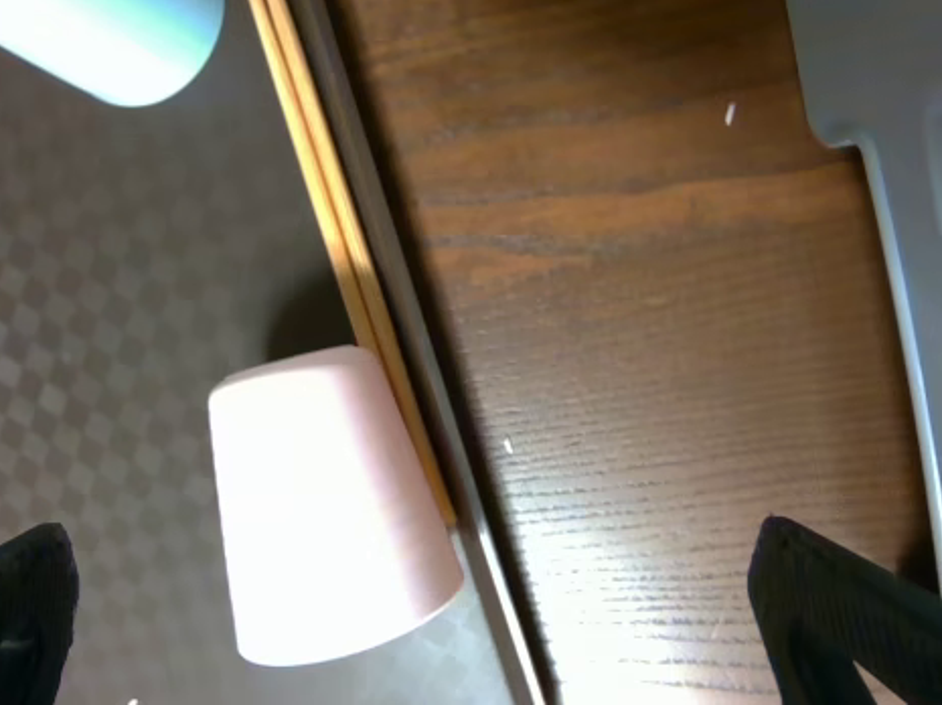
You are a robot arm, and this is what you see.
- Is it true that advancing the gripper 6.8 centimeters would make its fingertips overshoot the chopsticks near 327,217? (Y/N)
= N
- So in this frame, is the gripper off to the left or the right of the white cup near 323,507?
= right
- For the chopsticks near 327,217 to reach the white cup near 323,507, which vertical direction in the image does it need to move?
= down
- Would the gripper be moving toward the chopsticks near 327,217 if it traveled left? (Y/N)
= Y
